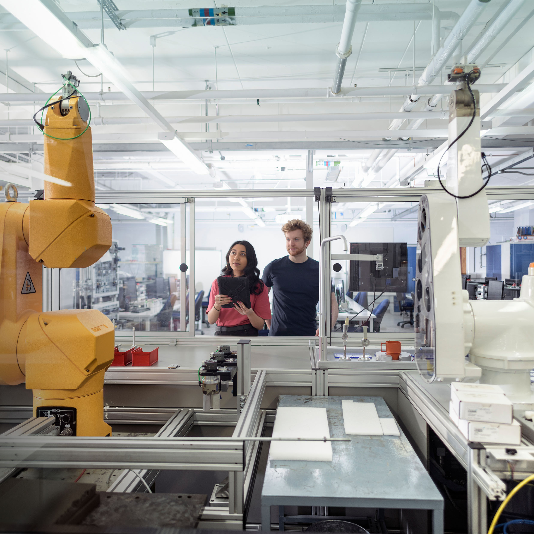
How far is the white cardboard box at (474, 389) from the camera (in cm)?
112.4
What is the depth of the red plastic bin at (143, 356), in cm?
192.1
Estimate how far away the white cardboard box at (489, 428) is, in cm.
100.5
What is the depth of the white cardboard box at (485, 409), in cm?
100.8
